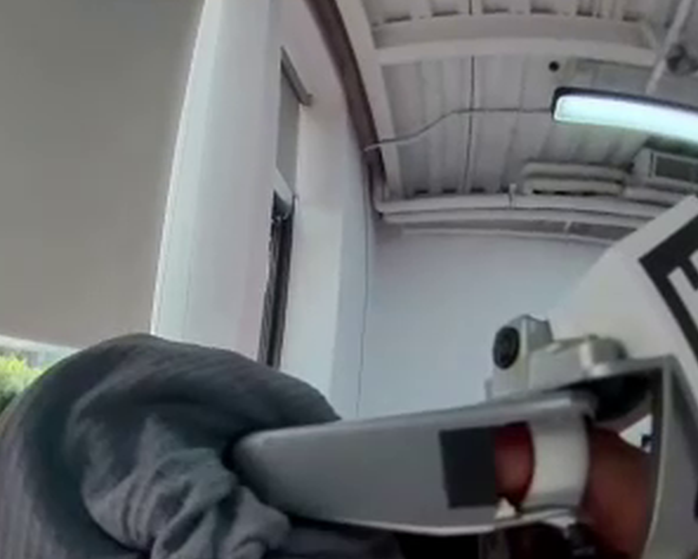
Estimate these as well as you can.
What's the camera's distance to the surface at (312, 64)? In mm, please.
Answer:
approx. 1675 mm
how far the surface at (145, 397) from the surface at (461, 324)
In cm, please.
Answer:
approx. 299.9 cm
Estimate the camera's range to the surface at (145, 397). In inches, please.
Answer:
approx. 3.5 in
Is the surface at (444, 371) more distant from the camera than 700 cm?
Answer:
no
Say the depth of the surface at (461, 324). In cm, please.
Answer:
approx. 292.7 cm
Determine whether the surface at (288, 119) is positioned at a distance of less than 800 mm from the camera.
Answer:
no
